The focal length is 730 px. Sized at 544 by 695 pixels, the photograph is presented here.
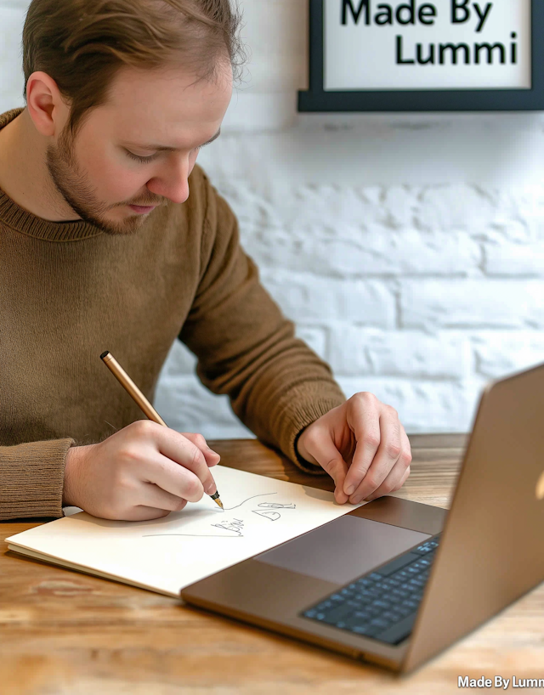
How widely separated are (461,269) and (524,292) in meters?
0.13

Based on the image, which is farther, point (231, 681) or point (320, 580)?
point (320, 580)

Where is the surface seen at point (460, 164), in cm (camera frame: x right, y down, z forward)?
(35, -34, 134)

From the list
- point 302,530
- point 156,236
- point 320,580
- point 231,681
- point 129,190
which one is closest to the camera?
point 231,681

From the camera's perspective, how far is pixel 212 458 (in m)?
0.78

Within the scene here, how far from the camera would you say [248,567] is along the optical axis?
63cm

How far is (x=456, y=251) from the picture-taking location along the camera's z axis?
1.36m

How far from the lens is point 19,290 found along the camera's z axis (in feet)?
3.26

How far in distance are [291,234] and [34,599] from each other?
0.89 meters

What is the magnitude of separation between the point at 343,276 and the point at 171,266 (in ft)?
1.20

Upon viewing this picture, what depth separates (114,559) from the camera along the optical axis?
2.12ft

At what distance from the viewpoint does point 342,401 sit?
1.03 meters

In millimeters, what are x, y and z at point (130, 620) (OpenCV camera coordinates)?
(-109, 211, 561)

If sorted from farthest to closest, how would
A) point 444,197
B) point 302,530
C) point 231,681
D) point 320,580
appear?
point 444,197 > point 302,530 > point 320,580 > point 231,681

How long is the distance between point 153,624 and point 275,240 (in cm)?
90

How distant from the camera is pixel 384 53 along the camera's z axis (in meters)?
1.24

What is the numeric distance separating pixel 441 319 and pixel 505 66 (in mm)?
456

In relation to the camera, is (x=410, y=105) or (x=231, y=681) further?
(x=410, y=105)

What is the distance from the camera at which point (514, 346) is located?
4.58ft

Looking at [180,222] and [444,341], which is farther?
[444,341]

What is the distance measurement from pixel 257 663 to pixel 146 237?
0.75 m

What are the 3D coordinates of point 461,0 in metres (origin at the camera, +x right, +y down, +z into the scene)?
(0.32, -0.59, 1.23)

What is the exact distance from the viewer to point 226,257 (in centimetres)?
121
